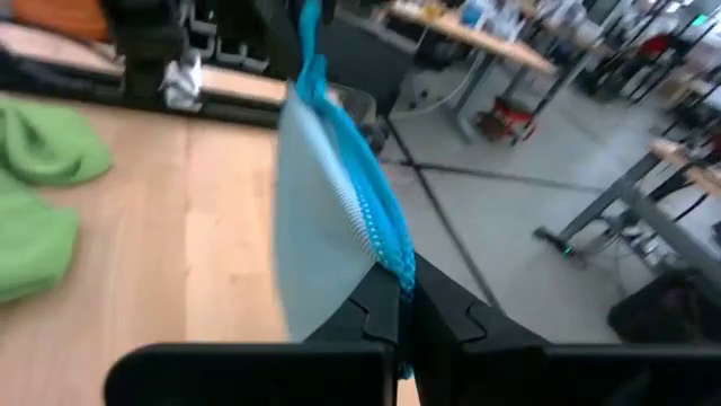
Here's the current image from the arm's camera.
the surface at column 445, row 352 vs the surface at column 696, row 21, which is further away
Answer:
The surface at column 696, row 21.
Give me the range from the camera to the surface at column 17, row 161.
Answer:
Approximately 396 mm.
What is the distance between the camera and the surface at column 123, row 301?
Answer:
Approximately 367 mm.
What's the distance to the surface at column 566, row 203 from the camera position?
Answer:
Approximately 2971 mm.
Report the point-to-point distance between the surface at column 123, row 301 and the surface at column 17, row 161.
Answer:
Approximately 201 mm.
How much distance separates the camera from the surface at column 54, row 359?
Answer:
Approximately 313 mm.
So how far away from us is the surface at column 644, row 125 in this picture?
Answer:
Approximately 5270 mm.
